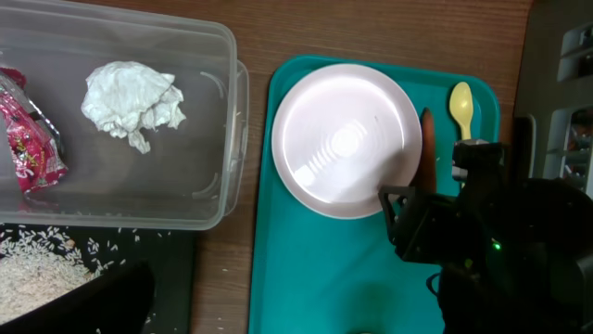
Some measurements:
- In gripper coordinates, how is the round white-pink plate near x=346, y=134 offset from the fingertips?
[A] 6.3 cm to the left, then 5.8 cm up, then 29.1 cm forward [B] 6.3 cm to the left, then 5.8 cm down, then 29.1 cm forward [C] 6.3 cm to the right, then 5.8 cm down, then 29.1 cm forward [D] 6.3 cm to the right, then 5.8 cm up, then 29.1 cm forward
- [C]
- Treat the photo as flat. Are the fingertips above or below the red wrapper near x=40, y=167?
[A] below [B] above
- [A]
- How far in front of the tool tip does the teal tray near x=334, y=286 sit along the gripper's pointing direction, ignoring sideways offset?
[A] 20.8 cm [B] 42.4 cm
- [A]
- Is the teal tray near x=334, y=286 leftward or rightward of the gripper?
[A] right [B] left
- [A]
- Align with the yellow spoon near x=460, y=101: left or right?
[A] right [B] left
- [A]
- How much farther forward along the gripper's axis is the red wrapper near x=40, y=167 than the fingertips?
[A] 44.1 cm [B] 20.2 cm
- [B]
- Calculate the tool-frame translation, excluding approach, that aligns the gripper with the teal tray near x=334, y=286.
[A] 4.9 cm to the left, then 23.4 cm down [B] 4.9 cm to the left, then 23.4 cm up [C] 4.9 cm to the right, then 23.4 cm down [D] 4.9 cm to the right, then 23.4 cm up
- [C]
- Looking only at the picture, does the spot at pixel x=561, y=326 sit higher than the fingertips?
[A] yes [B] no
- [B]
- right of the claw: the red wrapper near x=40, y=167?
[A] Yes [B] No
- [B]
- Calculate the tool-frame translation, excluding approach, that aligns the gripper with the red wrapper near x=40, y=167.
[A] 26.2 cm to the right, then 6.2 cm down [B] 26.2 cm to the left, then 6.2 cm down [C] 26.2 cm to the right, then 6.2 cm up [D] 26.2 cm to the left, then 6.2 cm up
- [B]
